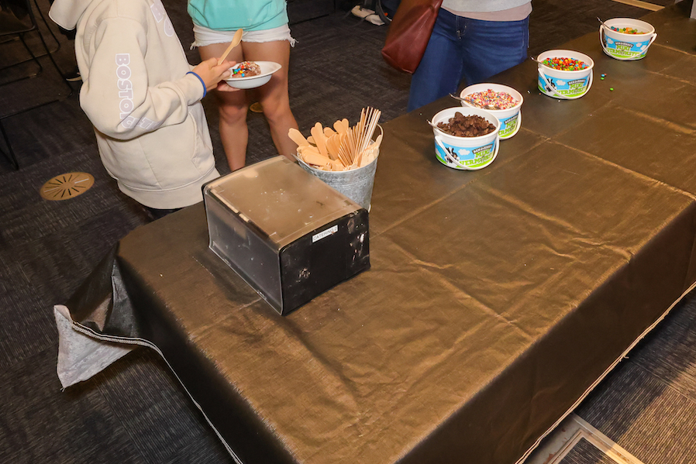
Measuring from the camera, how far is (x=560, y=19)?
4330 mm

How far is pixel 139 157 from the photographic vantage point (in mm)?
1588

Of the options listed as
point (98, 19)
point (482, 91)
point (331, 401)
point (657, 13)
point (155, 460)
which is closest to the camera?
point (331, 401)

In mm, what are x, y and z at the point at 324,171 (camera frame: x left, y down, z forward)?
(38, -118, 1139)

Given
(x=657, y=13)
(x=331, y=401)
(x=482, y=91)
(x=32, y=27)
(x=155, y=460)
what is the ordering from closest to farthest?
1. (x=331, y=401)
2. (x=482, y=91)
3. (x=155, y=460)
4. (x=657, y=13)
5. (x=32, y=27)

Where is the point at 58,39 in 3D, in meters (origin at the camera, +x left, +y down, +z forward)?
(2.13, -1.46, 4.63)

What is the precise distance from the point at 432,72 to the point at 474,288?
108cm

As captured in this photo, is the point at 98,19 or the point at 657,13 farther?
the point at 657,13

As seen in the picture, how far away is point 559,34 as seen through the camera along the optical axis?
4067mm

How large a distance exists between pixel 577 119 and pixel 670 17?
1043mm

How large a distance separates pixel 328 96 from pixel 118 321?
8.10 feet

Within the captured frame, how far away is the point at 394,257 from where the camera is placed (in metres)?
1.20

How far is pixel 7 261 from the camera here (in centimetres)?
259

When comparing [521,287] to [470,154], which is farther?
[470,154]

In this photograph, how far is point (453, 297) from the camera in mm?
1116

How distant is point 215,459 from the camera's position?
1852 millimetres

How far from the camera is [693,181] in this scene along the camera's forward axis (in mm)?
1352

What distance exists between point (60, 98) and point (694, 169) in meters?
3.59

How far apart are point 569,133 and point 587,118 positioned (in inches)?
4.5

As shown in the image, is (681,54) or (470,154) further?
(681,54)

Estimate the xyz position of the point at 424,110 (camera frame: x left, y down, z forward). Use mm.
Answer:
(-218, -342, 1647)

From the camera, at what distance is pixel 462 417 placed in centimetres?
97

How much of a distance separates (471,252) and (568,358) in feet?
0.87
